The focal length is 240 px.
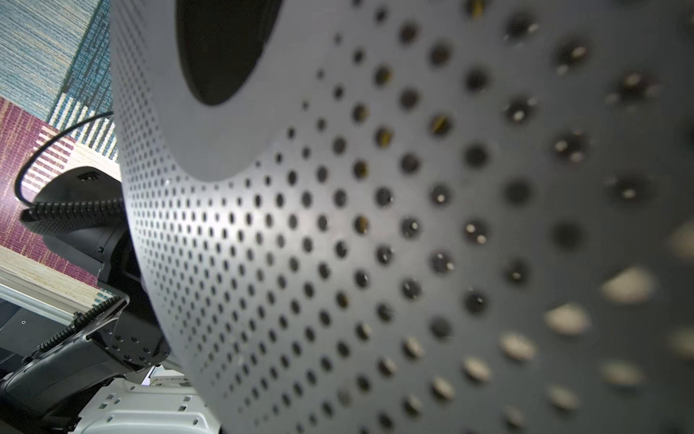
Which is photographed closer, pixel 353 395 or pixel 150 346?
pixel 353 395

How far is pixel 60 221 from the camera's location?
16.7 centimetres

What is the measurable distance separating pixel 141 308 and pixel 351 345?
22.0cm

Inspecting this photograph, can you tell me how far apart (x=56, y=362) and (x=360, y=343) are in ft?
1.02

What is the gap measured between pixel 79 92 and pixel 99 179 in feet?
1.65

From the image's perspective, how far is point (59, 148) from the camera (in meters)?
0.51

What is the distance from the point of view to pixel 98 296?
1.872 feet

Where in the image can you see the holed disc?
(375,225)

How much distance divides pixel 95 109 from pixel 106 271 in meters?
0.52

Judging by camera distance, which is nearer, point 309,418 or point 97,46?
point 309,418

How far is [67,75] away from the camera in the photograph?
487mm

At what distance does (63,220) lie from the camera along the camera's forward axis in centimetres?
16.7

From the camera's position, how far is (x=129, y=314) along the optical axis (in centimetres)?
19.0

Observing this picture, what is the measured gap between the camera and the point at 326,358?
50 millimetres

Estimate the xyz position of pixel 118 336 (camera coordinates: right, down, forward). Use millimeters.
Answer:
(-179, 91, 194)

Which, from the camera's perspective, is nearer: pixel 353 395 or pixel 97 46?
pixel 353 395

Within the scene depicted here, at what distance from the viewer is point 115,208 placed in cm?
18.0

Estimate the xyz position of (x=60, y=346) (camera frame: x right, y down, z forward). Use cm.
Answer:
(-23.6, 10.3, 20.3)
